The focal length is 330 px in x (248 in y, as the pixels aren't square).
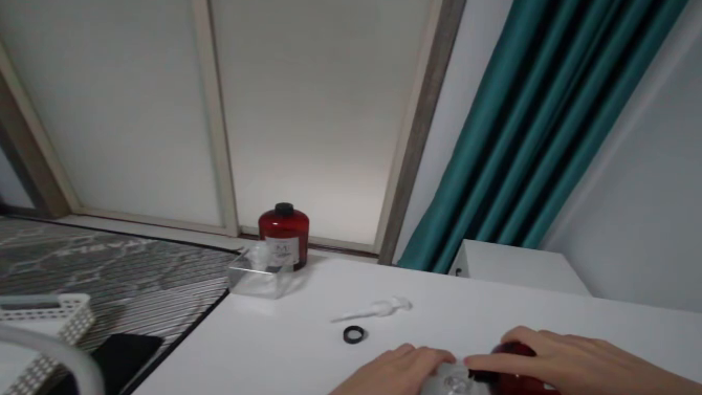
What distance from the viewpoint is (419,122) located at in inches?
47.47

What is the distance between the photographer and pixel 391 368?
312 mm

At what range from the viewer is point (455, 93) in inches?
41.89

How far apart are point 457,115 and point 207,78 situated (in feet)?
3.15

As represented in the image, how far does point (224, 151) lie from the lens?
5.395 ft

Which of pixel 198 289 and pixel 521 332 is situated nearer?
pixel 521 332

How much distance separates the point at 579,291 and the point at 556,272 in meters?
0.11

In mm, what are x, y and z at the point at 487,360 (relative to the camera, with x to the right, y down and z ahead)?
(117, 186, 252)

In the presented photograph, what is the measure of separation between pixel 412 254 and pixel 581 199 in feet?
2.48

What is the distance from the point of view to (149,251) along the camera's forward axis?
912 millimetres

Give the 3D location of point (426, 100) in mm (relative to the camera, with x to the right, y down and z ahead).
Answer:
(266, -442, 1148)

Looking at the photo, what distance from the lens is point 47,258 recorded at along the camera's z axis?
0.87 metres

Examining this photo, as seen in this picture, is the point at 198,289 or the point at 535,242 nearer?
the point at 198,289

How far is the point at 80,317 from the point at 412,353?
60.7 cm

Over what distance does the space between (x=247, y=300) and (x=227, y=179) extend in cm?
136.3

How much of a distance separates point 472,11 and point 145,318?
1283mm

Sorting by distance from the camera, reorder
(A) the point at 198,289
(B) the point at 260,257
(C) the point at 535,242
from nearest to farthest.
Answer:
(B) the point at 260,257 → (A) the point at 198,289 → (C) the point at 535,242

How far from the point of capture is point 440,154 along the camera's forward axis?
3.851ft

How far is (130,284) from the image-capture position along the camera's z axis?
794 millimetres

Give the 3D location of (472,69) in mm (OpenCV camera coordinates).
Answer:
(371, -509, 988)

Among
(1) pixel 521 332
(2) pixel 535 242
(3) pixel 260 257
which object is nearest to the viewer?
(1) pixel 521 332

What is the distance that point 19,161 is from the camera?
6.211 feet
